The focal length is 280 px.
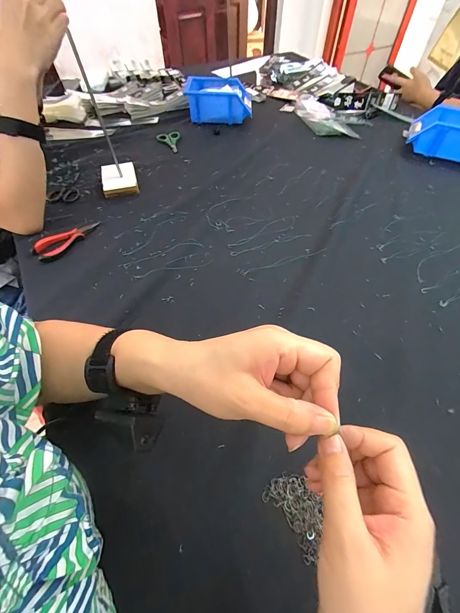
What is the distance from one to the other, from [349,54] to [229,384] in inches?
111.03

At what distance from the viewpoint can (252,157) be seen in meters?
0.697

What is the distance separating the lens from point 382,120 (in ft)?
2.797

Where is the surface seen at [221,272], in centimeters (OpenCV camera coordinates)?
(-1.2, -5.8, 47.8)

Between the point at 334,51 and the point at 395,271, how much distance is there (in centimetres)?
239.2

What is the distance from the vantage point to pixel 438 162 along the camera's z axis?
27.49 inches

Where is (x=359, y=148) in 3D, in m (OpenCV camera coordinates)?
(0.345, -0.420, 0.733)

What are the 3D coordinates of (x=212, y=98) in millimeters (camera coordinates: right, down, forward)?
(-44, -562, 762)

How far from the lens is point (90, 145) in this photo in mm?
716

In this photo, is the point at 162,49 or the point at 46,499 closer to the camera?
the point at 46,499

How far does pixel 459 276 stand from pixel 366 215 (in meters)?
0.203

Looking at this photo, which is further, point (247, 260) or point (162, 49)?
point (162, 49)

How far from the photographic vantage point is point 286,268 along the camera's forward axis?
485mm

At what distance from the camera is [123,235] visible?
53.5 cm

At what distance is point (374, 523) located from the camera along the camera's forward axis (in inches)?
6.26

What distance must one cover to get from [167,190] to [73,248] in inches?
9.07

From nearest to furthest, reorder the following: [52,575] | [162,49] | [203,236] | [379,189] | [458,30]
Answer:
1. [52,575]
2. [203,236]
3. [379,189]
4. [458,30]
5. [162,49]

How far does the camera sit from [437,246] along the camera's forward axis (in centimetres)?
51.9

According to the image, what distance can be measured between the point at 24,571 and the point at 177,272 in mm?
376

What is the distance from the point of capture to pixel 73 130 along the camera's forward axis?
0.777 metres

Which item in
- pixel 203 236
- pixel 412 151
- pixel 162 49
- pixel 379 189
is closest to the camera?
pixel 203 236

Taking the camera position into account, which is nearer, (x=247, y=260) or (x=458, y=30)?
(x=247, y=260)

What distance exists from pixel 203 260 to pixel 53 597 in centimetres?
41.7
